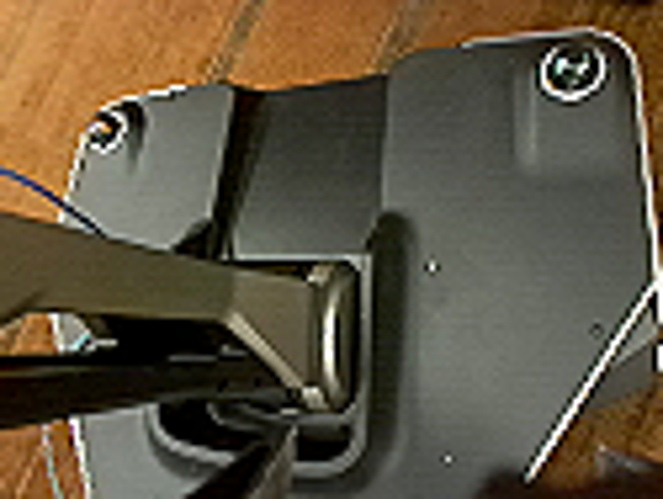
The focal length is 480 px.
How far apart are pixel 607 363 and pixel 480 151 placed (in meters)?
0.204

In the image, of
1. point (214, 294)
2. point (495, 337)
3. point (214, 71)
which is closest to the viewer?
point (214, 294)

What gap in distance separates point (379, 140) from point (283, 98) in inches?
5.86

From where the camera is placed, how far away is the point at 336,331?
1.212 feet

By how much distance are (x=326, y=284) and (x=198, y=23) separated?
0.787 metres

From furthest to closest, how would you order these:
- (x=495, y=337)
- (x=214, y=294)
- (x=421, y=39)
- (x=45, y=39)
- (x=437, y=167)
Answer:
(x=45, y=39) > (x=421, y=39) > (x=437, y=167) > (x=495, y=337) > (x=214, y=294)

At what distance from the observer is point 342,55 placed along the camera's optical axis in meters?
0.823

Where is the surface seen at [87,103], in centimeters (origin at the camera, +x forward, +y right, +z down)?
(104.1, -50.5, -30.5)

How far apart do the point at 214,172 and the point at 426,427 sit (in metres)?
0.348

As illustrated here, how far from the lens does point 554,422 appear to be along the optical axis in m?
0.343

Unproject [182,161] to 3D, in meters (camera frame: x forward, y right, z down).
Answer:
(0.564, -0.168, -0.100)

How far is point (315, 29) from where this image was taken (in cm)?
85.3

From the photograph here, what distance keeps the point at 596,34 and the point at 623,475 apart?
43.3 cm

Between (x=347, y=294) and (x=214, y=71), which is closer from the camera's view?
(x=347, y=294)

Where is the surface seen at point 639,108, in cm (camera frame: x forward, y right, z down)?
(38.7, 26.2, -12.0)

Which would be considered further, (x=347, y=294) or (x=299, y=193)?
(x=299, y=193)

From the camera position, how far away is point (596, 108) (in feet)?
1.288

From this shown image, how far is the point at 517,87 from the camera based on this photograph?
0.424m

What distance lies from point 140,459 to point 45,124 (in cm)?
86.8

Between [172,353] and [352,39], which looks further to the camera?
[352,39]

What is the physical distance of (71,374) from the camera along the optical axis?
0.238 metres

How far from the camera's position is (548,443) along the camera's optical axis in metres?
0.337

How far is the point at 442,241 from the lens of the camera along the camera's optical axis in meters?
0.408
